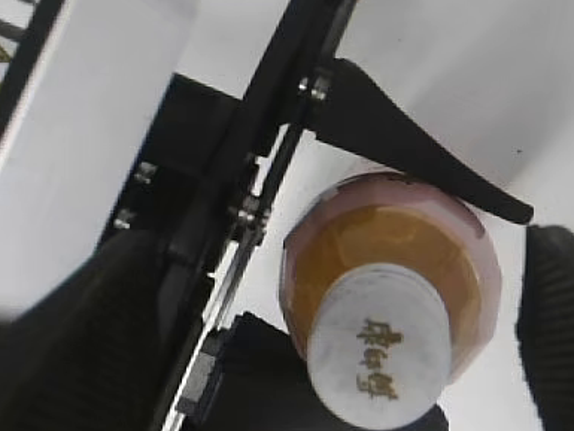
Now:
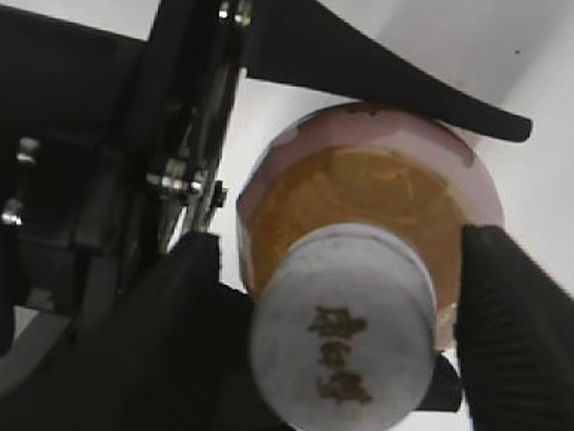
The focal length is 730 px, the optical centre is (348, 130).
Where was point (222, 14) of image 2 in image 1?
[302, 87]
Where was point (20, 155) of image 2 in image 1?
[137, 175]
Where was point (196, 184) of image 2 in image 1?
[263, 219]
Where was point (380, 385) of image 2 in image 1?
[406, 387]
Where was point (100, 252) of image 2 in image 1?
[185, 262]
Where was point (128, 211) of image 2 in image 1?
[209, 232]
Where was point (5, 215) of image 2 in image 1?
[117, 221]
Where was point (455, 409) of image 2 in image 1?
out of view
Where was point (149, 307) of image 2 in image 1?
on the gripper
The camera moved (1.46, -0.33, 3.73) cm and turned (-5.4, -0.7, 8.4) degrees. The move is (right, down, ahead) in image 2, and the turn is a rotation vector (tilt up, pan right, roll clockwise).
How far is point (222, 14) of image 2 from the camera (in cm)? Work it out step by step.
In image 1: (302, 87)
Lens distortion: small
Without the rotation = (302, 87) rotated by (5.4, 0.7, -8.4) degrees = (300, 24)
Disparity in x = 300 - 222 = 78 px
Pixels from centre = 300 - 348 = -48 px
Depth = (focal length * move right - pixels from centre * move ahead) / disparity = (730 * 1.46 - (-48) * 3.73) / 78 = (1065.8 - (-179.04)) / 78 = 1244.84 / 78 = 16.0 cm
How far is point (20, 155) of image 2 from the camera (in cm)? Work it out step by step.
In image 1: (137, 175)
Lens distortion: small
Without the rotation = (137, 175) rotated by (5.4, 0.7, -8.4) degrees = (151, 136)
Disparity in x = 151 - 20 = 131 px
Pixels from centre = 151 - 348 = -197 px
Depth = (focal length * move right - pixels from centre * move ahead) / disparity = (730 * 1.46 - (-197) * 3.73) / 131 = (1065.8 - (-734.81)) / 131 = 1800.61 / 131 = 13.7 cm
